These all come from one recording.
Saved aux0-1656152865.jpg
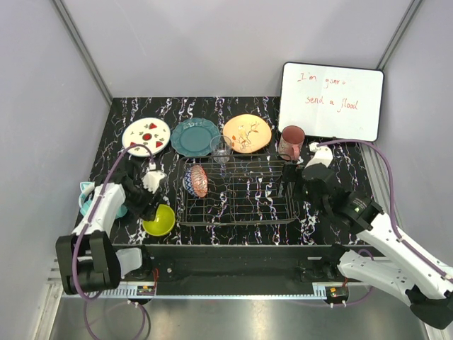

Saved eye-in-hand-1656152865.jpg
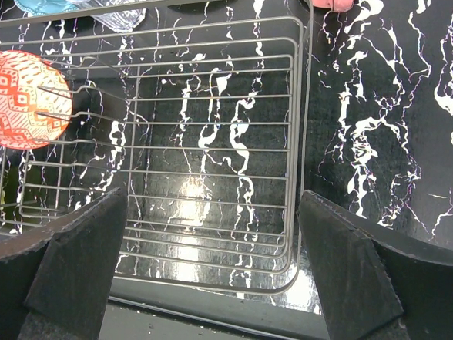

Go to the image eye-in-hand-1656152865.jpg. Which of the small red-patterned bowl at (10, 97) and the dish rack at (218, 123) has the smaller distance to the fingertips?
Looking at the small red-patterned bowl at (10, 97) and the dish rack at (218, 123), the one closer to the robot's fingers is the dish rack.
